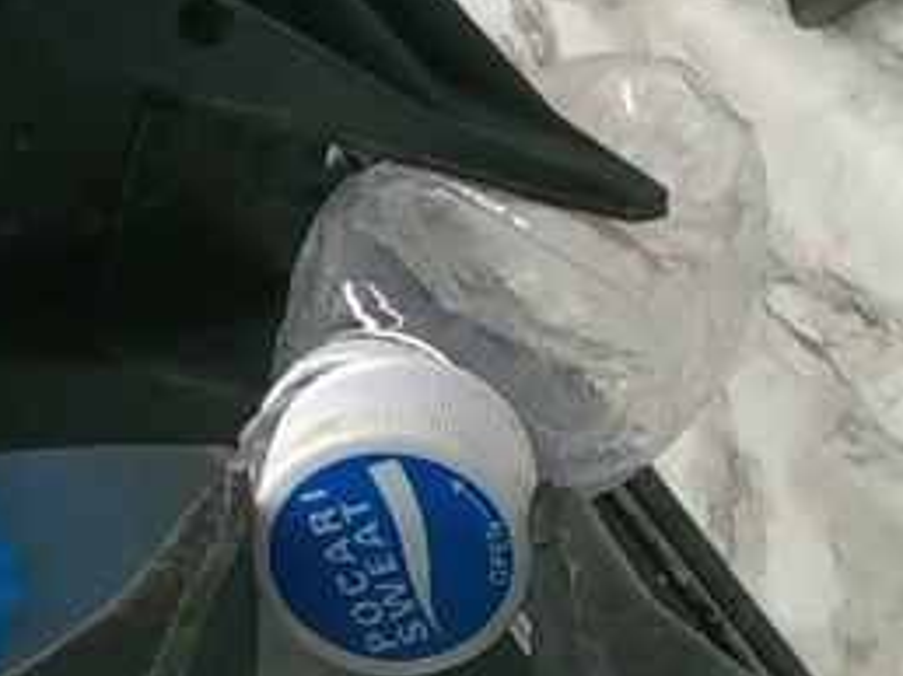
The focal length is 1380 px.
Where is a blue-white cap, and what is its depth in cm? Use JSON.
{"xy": [400, 467], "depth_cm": 13.0}
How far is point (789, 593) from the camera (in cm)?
46.9
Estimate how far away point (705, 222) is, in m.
0.245
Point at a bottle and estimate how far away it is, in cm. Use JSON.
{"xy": [477, 397], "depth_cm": 14.1}
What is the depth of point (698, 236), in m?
0.242
